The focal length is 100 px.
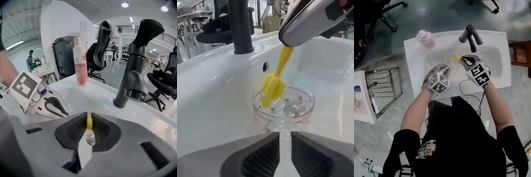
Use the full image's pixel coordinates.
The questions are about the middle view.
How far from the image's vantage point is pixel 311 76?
329 millimetres

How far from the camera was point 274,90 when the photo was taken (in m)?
0.163

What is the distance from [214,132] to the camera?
0.428 ft

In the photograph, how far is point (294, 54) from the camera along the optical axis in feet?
1.091

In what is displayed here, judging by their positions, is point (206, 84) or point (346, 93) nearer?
point (206, 84)

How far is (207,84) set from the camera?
0.443 ft

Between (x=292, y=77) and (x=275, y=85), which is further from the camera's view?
(x=292, y=77)

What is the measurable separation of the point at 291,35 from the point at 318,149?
115mm

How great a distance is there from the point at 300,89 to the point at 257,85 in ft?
0.480

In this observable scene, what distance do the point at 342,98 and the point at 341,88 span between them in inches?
1.79

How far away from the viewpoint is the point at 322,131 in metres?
0.184

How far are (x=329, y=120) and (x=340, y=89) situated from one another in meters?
0.121

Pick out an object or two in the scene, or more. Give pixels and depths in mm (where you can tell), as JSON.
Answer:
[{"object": "yellow brush", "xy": [272, 88], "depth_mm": 161}, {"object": "small clear cup", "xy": [295, 104]}]

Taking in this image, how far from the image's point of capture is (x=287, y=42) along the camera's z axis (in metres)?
0.114

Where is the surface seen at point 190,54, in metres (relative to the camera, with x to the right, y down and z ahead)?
(-1.303, -0.545, 1.532)

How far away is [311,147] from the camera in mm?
68

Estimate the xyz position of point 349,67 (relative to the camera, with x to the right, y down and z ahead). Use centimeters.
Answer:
(28.9, -7.1, 27.8)

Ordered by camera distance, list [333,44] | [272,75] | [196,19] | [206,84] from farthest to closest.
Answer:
[196,19]
[333,44]
[272,75]
[206,84]
